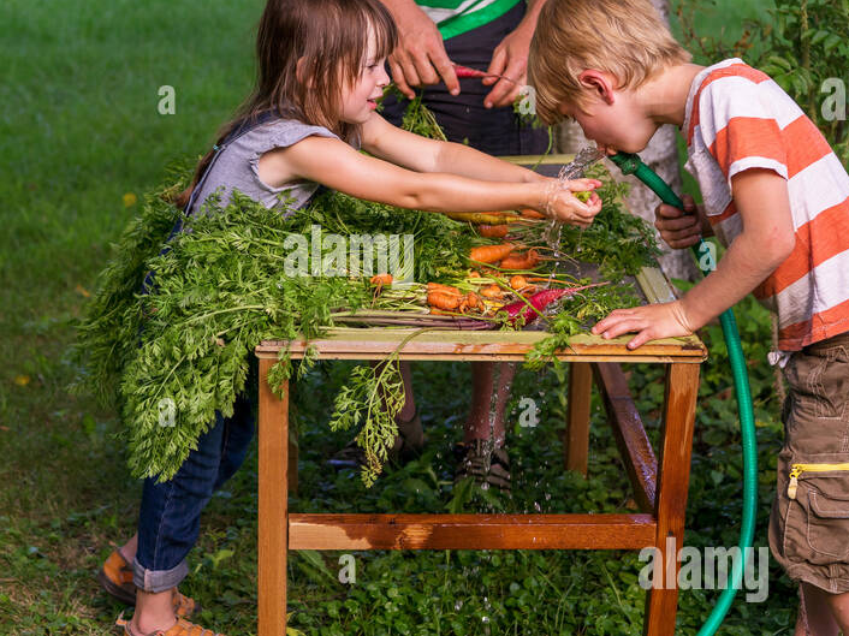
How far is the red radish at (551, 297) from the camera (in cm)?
277.0
